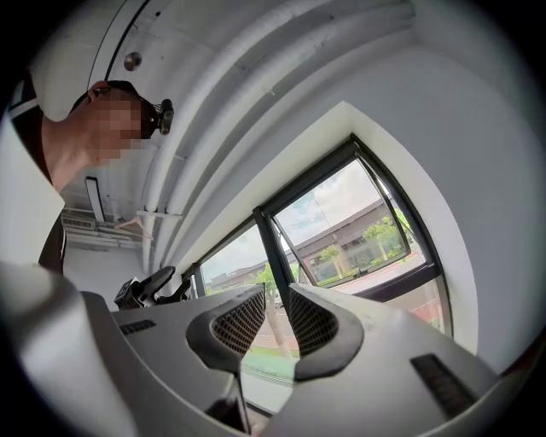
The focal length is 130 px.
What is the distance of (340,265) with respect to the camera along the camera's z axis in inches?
36.35

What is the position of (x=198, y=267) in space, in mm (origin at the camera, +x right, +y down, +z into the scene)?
(-1280, 788, 1922)

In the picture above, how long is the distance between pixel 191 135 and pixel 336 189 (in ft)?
3.467

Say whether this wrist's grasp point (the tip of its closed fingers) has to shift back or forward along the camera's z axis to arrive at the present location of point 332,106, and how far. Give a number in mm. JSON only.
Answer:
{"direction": "forward", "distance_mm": 395}

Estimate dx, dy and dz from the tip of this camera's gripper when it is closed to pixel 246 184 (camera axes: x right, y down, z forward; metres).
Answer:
(-0.179, -0.292, 0.715)

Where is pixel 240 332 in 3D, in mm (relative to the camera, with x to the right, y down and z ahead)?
(-25, 81, 74)

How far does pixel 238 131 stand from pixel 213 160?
275mm

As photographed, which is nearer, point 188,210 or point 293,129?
point 293,129

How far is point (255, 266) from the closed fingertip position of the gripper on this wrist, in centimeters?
120.4

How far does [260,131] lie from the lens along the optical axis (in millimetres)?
746

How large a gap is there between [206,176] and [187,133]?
37.2 cm

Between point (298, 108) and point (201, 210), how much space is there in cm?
121.7

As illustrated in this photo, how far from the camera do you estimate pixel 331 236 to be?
950mm

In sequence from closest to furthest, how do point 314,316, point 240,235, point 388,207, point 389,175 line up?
point 314,316
point 389,175
point 388,207
point 240,235

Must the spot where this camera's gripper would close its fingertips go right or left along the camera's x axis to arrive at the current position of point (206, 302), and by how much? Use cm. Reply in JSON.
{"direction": "left", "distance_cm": 3.6}

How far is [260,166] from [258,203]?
0.374 meters

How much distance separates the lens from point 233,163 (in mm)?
902

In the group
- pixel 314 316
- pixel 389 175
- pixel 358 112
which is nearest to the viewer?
pixel 314 316

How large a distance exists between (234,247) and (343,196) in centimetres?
122.7

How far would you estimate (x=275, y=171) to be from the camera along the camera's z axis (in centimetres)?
80.4

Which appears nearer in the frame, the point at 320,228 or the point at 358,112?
the point at 358,112

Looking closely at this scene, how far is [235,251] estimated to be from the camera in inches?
56.27

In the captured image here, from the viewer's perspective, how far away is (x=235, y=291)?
3.49 inches

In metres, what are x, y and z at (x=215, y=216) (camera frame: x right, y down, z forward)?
(-0.493, -0.038, 1.023)

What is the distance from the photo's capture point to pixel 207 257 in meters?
1.710

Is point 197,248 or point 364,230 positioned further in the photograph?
point 197,248

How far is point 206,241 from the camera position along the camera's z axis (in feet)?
4.401
